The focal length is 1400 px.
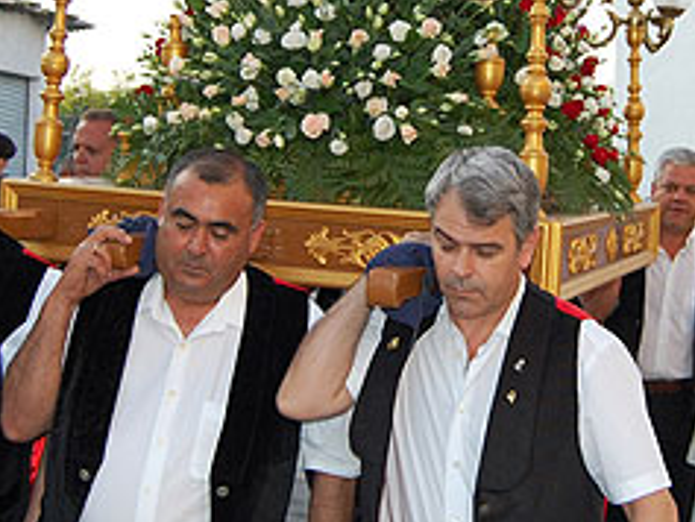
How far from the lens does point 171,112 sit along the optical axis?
14.7 feet

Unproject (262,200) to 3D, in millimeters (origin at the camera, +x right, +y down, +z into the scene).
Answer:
(-176, -128, 2969)

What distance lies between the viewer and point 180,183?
2868 millimetres

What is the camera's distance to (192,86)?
4.53 m

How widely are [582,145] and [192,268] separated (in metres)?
2.23

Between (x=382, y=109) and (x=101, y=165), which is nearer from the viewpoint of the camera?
(x=382, y=109)

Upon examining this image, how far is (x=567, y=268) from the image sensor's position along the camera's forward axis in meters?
3.76

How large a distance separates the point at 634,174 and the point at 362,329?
10.2ft

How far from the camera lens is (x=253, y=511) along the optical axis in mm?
2889

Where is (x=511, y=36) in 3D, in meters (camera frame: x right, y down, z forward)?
(0.53, -0.72, 4.47)

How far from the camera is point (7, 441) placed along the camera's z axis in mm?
3118

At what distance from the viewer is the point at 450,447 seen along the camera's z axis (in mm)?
2733

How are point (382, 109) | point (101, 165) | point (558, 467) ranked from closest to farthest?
point (558, 467)
point (382, 109)
point (101, 165)

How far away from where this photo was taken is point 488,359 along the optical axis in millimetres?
2763

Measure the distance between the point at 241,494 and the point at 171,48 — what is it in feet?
7.57

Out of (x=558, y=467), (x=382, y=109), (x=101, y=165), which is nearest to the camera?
(x=558, y=467)

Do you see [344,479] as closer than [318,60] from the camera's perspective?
Yes

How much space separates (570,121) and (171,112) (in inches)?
52.6

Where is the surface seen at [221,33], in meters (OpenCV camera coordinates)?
(-0.39, -0.71, 4.41)

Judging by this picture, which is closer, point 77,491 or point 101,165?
point 77,491

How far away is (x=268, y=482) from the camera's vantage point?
2915 mm

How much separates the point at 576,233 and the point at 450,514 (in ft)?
4.61

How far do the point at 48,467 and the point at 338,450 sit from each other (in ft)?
1.96
